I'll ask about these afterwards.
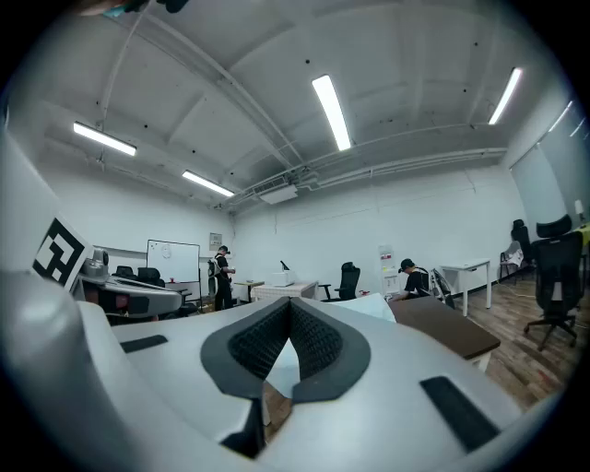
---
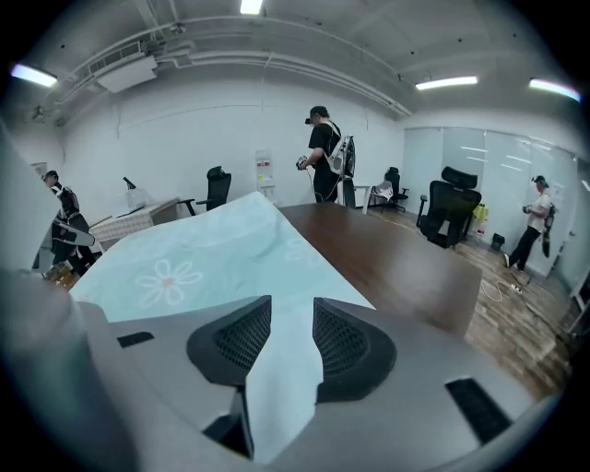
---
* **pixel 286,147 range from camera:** 2.2 meters
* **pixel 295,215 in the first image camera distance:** 3.5 meters
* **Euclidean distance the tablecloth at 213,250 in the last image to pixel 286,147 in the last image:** 2.4 meters
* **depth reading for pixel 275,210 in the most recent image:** 0.5 meters
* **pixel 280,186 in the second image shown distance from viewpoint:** 2.4 meters
